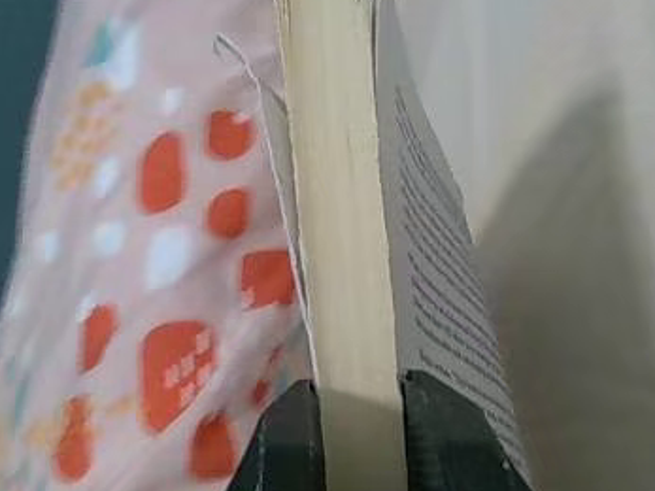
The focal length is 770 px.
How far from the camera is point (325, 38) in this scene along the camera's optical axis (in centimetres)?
12.4

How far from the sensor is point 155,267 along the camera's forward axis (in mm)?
306

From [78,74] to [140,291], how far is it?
0.418 feet

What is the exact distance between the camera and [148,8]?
0.362 m

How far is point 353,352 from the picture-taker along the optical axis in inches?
3.89

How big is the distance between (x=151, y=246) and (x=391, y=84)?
7.86 inches

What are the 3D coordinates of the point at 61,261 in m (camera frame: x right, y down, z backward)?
(-0.118, 0.007, -0.331)

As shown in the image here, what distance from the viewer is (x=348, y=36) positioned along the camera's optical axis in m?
0.124

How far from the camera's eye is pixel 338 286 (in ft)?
0.339

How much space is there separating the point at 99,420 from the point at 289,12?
0.209m

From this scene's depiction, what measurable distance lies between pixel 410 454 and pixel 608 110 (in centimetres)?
13.0

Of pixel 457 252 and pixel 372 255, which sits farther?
pixel 457 252

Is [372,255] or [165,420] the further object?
[165,420]

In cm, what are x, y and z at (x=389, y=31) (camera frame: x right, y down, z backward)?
(1.0, -3.6, -13.4)

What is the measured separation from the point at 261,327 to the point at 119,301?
2.29 inches

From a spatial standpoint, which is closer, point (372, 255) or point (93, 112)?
point (372, 255)

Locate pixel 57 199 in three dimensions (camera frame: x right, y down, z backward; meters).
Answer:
(-0.125, -0.021, -0.347)

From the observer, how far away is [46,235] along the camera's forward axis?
34.6cm

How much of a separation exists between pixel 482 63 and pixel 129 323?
16.3cm

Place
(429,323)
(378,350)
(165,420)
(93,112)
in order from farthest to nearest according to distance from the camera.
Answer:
(93,112)
(165,420)
(429,323)
(378,350)

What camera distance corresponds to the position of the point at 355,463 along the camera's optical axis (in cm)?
9.1

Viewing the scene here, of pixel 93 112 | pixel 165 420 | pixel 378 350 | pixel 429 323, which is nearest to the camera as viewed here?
pixel 378 350

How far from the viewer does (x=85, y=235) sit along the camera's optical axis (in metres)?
0.325
